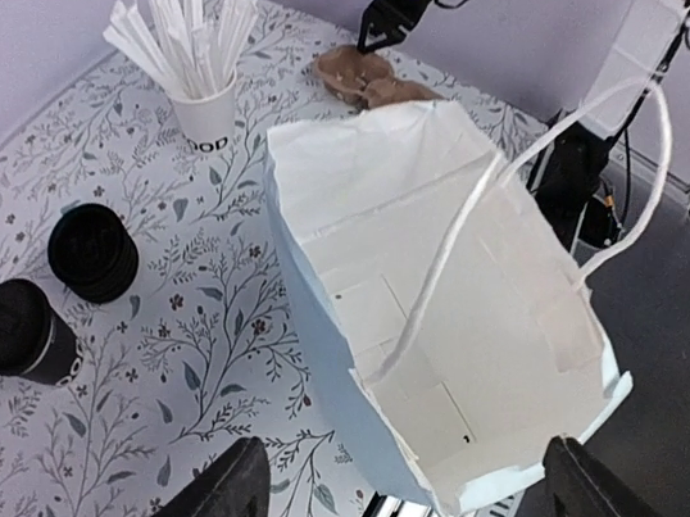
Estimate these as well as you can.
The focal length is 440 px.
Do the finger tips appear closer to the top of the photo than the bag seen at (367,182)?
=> No
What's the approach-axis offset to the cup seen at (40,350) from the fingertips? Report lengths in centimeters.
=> Approximately 13.9 cm
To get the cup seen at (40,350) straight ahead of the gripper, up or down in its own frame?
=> Down
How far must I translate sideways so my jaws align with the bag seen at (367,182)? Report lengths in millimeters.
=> Left: 24 mm
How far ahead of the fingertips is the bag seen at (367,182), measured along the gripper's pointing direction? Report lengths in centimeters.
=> Approximately 19.1 cm
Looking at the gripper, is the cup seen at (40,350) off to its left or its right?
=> Left
